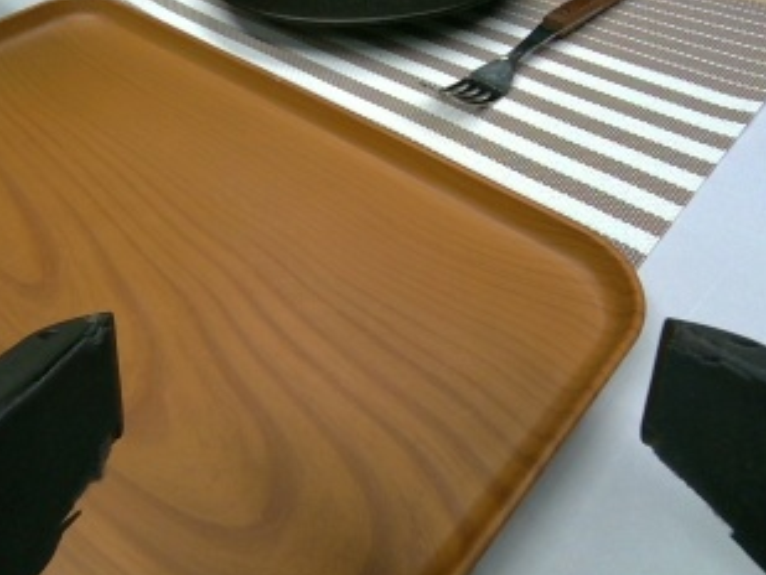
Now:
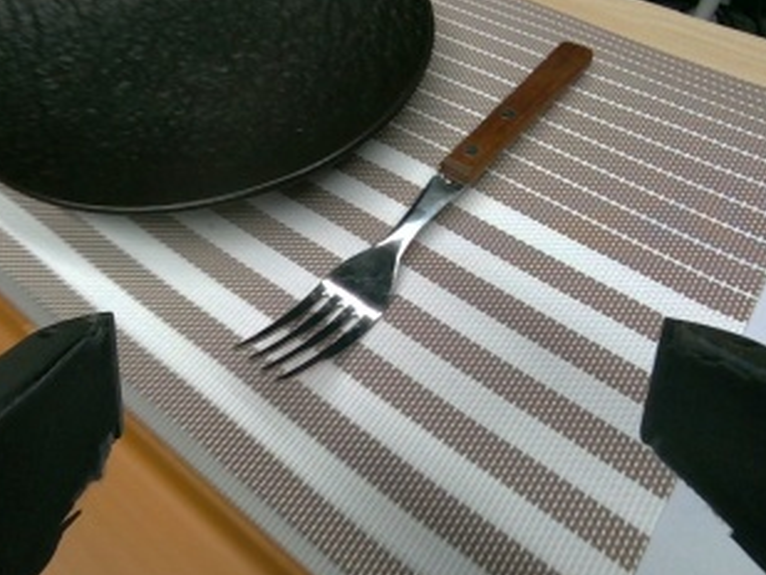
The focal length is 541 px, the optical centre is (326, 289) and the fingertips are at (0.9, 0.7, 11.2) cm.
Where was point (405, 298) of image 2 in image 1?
[520, 88]
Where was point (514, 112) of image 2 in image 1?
out of view
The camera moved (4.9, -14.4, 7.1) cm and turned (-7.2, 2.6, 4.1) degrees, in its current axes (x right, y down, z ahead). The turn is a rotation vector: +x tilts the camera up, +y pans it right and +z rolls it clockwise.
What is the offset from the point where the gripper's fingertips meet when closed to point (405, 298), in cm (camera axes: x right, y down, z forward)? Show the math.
In image 1: (520, 88)
Lens distortion: small
Without the rotation = (520, 88) rotated by (7.2, -2.6, -4.1) degrees = (485, -3)
Disparity in y = -3 - 298 = -301 px
Pixels from centre = -3 - 289 = -292 px
Depth = (focal length * move down - pixels from centre * move ahead) / disparity = (541 * (-14.4) - (-292) * 7.1) / (-301) = (-7790.4 - (-2073.2)) / (-301) = -5717.2 / (-301) = 19.0 cm
Right of the camera = (x - centre x) * depth / focal length = (405 - 326) * 19.0 / 541 = 2.8 cm
Down from the camera = (y - centre y) * depth / focal length = (298 - 289) * 19.0 / 541 = 0.3 cm
From the fingertips = (right, down, depth) - fingertips = (2.8, 0.3, 19.0) - (0.9, 0.7, 11.2) = (1.9, -0.4, 7.8) cm
Would the fingertips close on that exact spot? no
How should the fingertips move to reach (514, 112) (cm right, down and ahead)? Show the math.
In image 1: out of view, so can't triangulate
Depth by eye: about 21.6 cm
Right of the camera = (x - centre x) * depth / focal length = (514 - 326) * 21.6 / 541 = 7.5 cm
Down from the camera = (y - centre y) * depth / focal length = (112 - 289) * 21.6 / 541 = -7.1 cm
From the fingertips = (right, down, depth) - fingertips = (7.5, -7.1, 21.6) - (0.9, 0.7, 11.2) = (6.6, -7.8, 10.4) cm
Would the fingertips close on that exact spot? no
